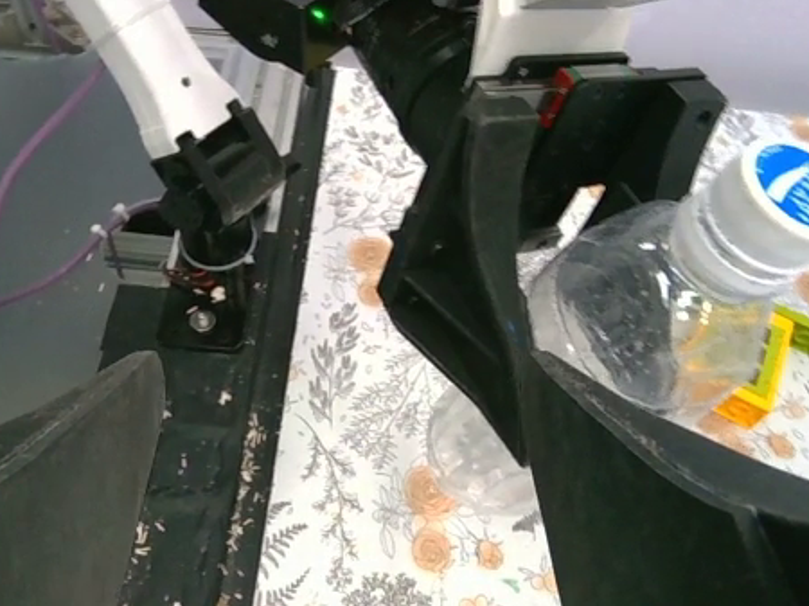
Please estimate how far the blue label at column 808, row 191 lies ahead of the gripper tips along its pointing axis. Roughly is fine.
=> About 0.03 meters.
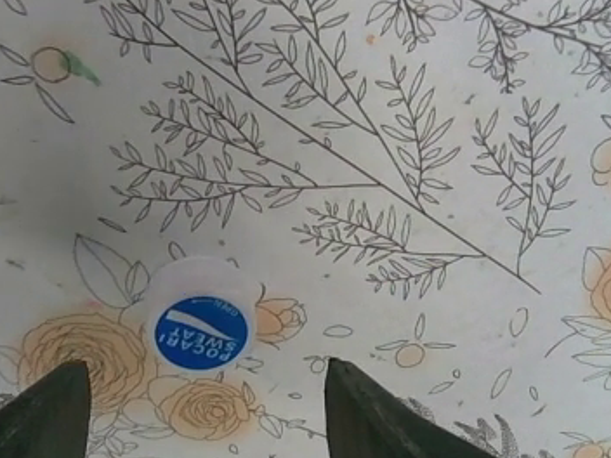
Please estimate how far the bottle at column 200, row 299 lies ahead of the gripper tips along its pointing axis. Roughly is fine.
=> About 0.03 meters.
